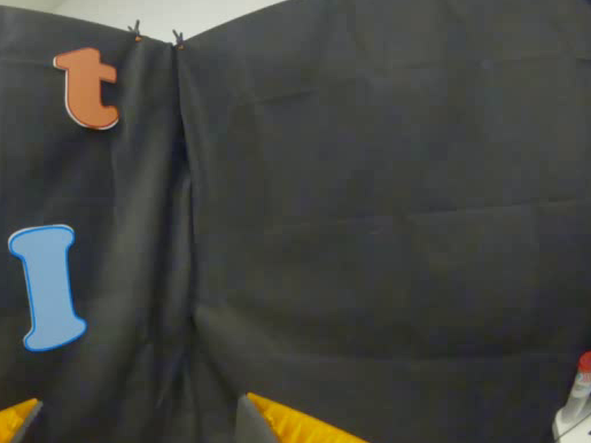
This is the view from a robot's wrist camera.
**Question:** Pixel 129,15 is it farther from camera than pixel 364,404?
**Answer:** Yes

**Question:** Need the farther of pixel 328,116 and pixel 433,264 from the camera.
**Answer:** Pixel 328,116

**Question:** If I drew a straight line from pixel 129,15 to pixel 433,264, how long would it be?
**Answer:** Approx. 199.2 centimetres

**Question:** Distance of pixel 352,315 from the lens?
**Answer:** Approx. 79.4 centimetres

**Question:** the camera and pixel 96,164 less than 50 centimetres apart?
**Answer:** No

**Question:** Tell me how far into the scene pixel 84,74 sits, measured from the camera.
**Answer:** Approx. 74.9 centimetres

